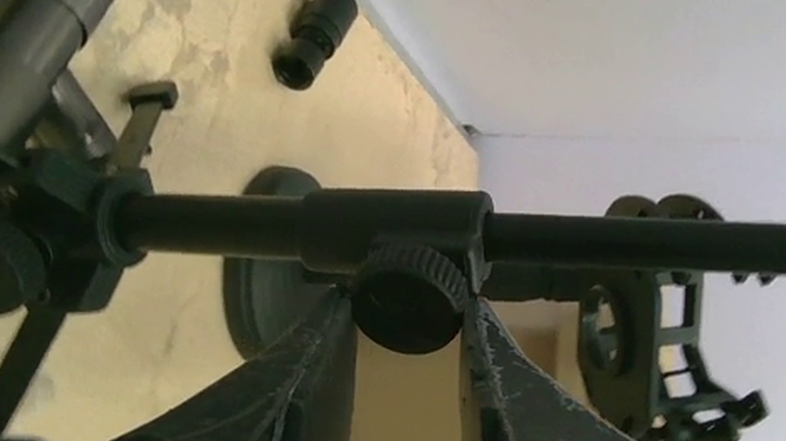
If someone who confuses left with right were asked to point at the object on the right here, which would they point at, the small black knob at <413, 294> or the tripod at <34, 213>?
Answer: The tripod.
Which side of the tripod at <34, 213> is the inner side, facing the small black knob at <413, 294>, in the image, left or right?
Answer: Right.
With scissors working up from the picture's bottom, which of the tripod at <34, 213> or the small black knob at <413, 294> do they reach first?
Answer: The small black knob.
